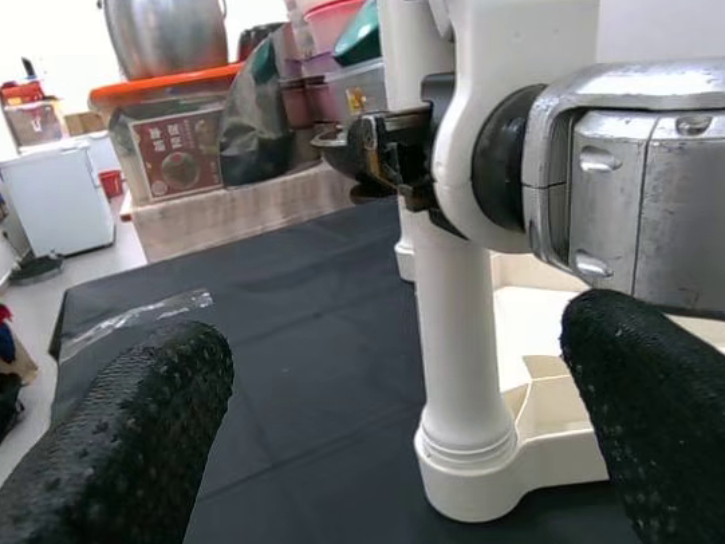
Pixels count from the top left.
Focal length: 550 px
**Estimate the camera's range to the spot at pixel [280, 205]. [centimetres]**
131.8 centimetres.

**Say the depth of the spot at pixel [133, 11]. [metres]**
1.148 metres, roughly.

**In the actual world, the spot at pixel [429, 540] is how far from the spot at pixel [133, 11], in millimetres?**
About 1221 millimetres apart.

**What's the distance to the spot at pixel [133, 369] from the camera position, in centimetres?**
Somewhere near 7.6 centimetres.

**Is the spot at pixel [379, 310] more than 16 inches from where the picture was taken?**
yes

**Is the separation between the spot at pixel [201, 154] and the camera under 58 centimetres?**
no

